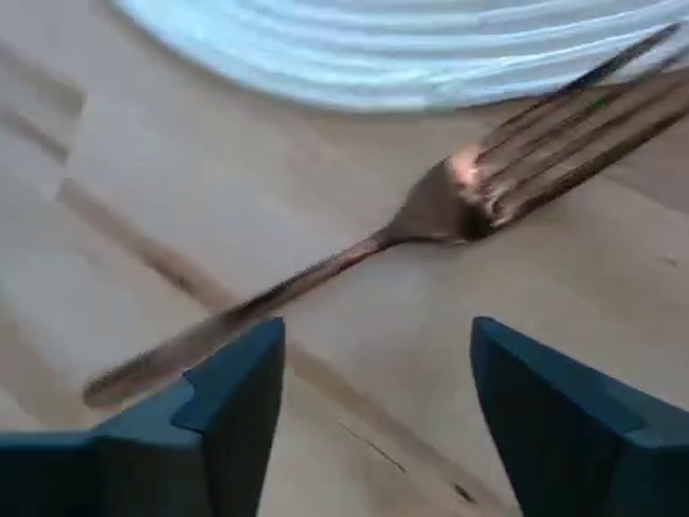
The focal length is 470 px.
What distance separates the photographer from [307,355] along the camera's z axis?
140 mm

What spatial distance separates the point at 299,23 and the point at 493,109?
0.059 metres

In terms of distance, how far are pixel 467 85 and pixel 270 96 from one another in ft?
0.186

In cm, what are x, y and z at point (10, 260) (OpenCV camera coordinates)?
(-13.7, 0.1, 18.8)

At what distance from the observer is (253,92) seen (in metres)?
0.139

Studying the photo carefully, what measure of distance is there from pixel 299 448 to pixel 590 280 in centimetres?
9.6

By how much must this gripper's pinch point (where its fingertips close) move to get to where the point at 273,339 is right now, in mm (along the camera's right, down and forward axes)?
(-23, -3, -18)

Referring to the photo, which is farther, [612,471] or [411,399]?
[411,399]

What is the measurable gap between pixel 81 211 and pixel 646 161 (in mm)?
178

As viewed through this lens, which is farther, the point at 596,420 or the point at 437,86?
the point at 437,86

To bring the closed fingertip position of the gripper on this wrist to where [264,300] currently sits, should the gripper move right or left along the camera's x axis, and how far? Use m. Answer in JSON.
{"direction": "left", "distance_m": 0.034}

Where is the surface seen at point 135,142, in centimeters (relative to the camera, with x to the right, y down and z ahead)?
(-7.1, -4.0, 15.8)

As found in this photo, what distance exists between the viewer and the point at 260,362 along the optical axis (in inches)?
3.17

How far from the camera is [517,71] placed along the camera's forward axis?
10.9 cm

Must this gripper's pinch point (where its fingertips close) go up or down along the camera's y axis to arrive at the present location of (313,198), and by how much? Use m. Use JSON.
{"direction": "up", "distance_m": 0.036}

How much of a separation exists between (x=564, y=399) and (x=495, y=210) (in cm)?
5.7

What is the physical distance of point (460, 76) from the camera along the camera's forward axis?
0.376 feet

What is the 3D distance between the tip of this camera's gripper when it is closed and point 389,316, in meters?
0.020

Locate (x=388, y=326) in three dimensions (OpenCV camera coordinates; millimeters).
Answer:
(12, 19, 130)

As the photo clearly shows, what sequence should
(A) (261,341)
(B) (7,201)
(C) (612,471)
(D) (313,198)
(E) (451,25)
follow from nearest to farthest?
(C) (612,471) < (A) (261,341) < (E) (451,25) < (D) (313,198) < (B) (7,201)

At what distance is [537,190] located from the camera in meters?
0.112

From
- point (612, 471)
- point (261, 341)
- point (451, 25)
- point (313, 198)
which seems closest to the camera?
point (612, 471)

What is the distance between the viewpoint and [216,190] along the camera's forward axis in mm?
147

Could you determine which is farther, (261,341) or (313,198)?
(313,198)

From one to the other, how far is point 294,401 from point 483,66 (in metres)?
0.107

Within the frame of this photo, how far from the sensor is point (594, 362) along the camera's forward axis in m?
0.111

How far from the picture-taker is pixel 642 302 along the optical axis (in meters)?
0.106
